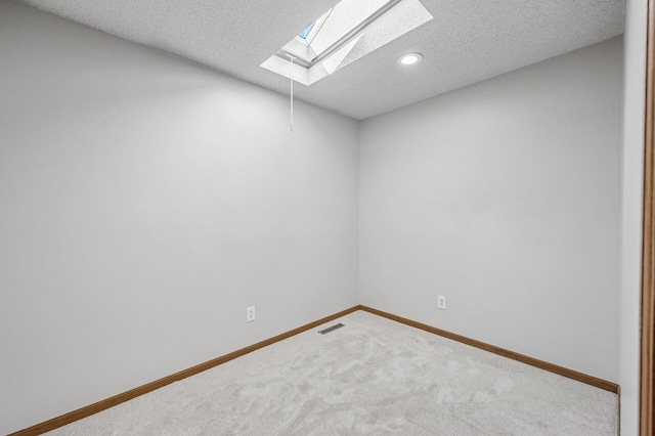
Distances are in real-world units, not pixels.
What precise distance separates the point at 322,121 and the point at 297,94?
44cm

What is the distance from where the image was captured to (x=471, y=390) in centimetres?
195

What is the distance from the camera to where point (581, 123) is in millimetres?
2047

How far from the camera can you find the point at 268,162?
2.66 meters

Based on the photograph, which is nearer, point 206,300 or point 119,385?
point 119,385

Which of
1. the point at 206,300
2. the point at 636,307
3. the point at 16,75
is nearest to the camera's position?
the point at 636,307

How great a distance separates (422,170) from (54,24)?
2.87 metres

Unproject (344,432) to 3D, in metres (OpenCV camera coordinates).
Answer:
(0.09, 1.17, 1.61)

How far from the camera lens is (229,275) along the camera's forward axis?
2416 mm

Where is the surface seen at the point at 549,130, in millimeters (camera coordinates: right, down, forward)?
(1641, -648, 2178)

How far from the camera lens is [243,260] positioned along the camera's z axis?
2.50m

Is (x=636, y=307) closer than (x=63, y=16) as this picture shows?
Yes

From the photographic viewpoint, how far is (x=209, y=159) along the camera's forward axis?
2287 mm

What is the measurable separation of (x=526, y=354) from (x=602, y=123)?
176cm

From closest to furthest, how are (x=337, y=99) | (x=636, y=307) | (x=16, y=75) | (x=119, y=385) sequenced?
1. (x=636, y=307)
2. (x=16, y=75)
3. (x=119, y=385)
4. (x=337, y=99)

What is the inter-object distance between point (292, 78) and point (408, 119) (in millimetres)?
1282

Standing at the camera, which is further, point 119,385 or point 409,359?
point 409,359

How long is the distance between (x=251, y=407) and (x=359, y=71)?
8.19ft

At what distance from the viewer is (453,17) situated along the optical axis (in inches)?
67.1

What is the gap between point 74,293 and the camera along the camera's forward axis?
1.73 meters

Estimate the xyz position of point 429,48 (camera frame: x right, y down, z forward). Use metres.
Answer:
(0.69, -1.16, 2.01)

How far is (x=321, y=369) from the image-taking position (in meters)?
2.22

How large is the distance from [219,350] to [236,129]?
1.80 meters
